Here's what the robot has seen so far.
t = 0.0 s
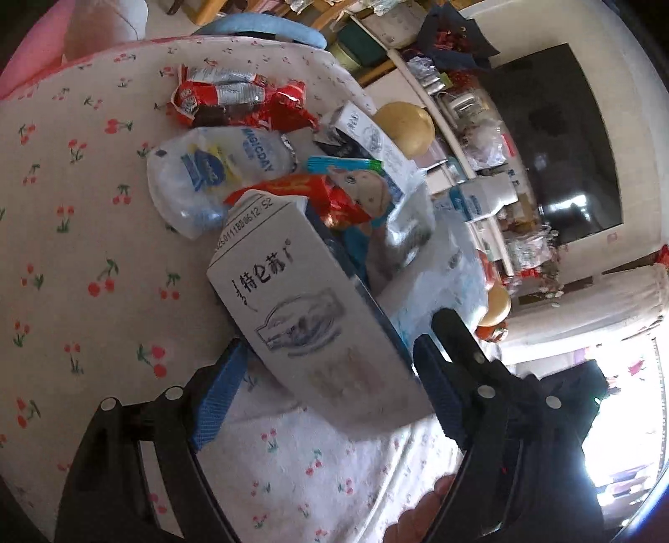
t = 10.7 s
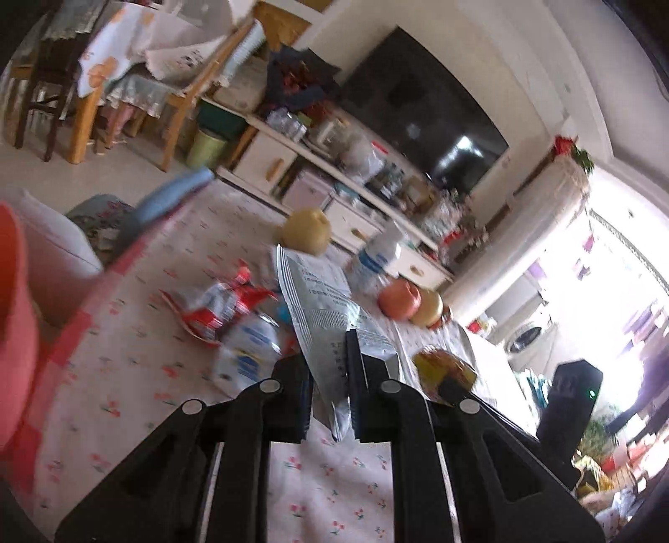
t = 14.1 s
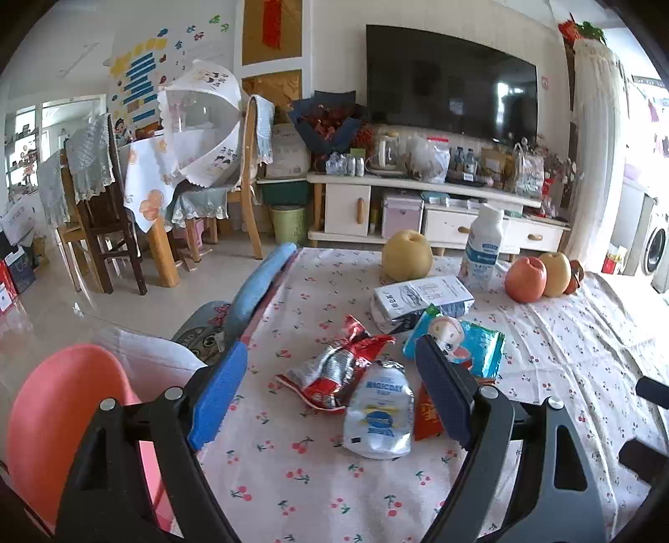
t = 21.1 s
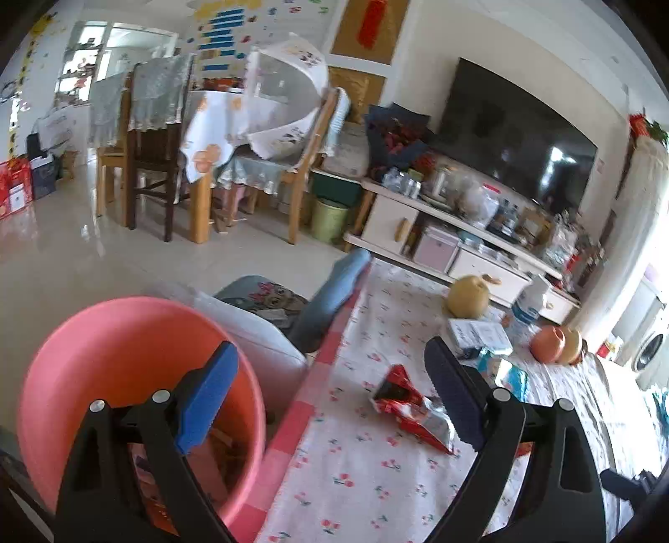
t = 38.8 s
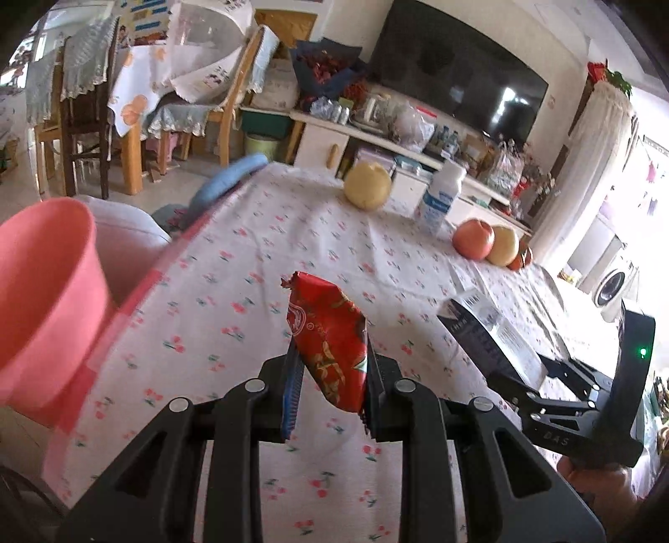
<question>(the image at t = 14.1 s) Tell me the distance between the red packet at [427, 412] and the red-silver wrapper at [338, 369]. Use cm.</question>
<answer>9.0 centimetres</answer>
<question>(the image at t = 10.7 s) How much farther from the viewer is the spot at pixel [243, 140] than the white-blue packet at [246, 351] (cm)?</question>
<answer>97.4 centimetres</answer>
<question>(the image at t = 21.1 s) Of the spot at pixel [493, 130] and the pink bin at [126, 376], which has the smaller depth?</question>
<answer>the pink bin at [126, 376]</answer>
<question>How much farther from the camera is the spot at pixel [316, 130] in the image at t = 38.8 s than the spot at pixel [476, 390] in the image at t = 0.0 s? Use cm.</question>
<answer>114.5 centimetres</answer>
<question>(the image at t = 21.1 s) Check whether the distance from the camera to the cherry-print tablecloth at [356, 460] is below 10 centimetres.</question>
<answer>no</answer>
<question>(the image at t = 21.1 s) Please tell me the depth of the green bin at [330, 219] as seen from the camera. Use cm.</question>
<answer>151.1 centimetres</answer>
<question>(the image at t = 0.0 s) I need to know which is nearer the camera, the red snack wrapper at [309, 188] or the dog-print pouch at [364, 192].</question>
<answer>the red snack wrapper</answer>
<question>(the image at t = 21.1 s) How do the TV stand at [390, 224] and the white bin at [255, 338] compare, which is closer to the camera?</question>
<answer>the white bin</answer>
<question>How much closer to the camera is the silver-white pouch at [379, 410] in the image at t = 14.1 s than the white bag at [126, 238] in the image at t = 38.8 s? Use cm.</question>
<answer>2.9 centimetres</answer>
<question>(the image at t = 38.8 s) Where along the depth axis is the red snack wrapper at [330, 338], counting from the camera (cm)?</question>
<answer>9.6 centimetres</answer>
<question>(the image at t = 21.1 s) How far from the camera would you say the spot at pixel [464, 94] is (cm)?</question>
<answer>112.0 centimetres</answer>
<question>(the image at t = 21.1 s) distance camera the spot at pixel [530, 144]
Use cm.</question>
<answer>111.4 centimetres</answer>
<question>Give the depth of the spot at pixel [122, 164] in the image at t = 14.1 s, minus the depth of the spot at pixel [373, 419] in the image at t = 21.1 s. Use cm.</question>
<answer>55.7 centimetres</answer>
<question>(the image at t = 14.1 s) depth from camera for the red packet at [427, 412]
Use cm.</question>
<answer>18.5 centimetres</answer>
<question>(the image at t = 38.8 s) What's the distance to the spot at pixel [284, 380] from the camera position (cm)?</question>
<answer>8.2 centimetres</answer>
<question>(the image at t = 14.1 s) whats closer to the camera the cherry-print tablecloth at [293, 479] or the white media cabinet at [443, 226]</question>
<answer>the cherry-print tablecloth</answer>
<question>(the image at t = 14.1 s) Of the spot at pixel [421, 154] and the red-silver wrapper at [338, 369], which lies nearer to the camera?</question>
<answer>the red-silver wrapper at [338, 369]</answer>
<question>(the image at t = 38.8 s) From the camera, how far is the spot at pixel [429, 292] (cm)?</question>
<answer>30.0 centimetres</answer>
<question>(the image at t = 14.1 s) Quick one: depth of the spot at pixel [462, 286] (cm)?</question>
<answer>32.1 centimetres</answer>
